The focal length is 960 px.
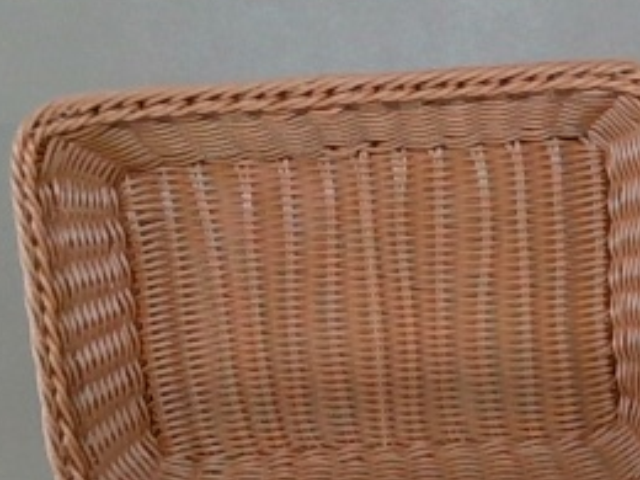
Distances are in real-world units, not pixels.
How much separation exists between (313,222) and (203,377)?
0.111 meters

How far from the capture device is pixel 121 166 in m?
0.548

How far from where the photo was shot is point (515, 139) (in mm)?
524

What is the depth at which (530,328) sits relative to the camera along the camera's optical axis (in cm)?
53.6

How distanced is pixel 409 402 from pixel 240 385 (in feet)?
0.324

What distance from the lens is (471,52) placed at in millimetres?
533

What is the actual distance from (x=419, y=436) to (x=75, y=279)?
20.9 centimetres

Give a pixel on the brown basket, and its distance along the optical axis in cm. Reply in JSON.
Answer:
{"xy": [358, 94], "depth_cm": 48.3}

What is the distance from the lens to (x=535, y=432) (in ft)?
1.775

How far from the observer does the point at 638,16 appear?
0.518m

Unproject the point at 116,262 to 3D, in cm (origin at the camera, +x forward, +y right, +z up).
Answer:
(55.8, -11.2, -1.3)

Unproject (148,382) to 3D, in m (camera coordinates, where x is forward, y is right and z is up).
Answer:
(0.569, -0.097, -0.083)

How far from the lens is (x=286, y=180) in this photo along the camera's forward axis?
1.798 ft

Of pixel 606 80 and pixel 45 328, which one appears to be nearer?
pixel 606 80

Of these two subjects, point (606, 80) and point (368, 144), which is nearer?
point (606, 80)

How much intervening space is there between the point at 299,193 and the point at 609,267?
181mm

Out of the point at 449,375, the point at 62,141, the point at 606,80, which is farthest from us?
the point at 449,375

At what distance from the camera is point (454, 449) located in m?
0.544
